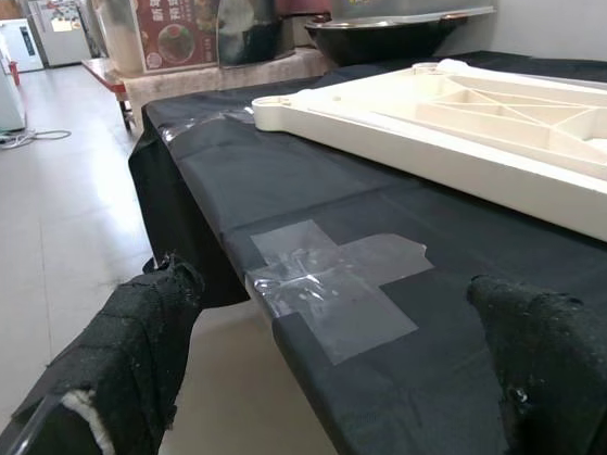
the point at (x=379, y=442) z distance from camera = 18.3 cm
less depth (the point at (x=418, y=114) vs the point at (x=446, y=299)) = the point at (x=446, y=299)
greater camera distance (the point at (x=139, y=416), the point at (x=406, y=93)) = the point at (x=406, y=93)
the point at (x=121, y=404) vs the point at (x=418, y=162) closest = the point at (x=121, y=404)
measured distance the point at (x=121, y=404) to the point at (x=379, y=442) = 14.5 cm
distance from the point at (x=139, y=416) to the point at (x=418, y=162) = 37.4 cm
the point at (x=418, y=114)–the point at (x=446, y=299) distance = 33.0 cm
